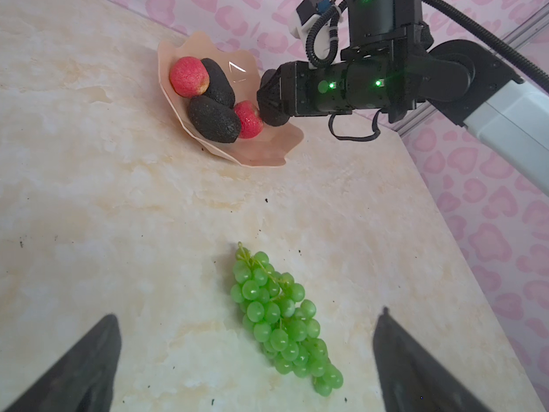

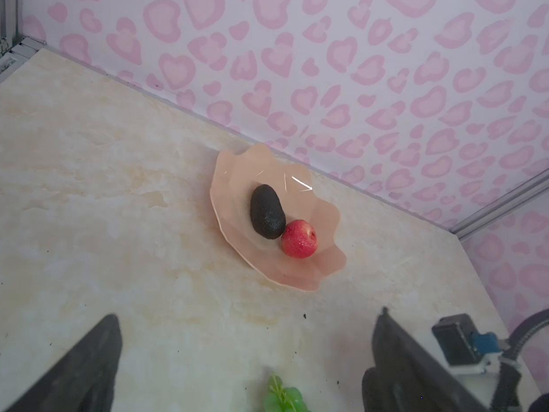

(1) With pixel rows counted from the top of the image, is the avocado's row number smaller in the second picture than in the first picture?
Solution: No
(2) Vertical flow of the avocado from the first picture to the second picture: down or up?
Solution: Down
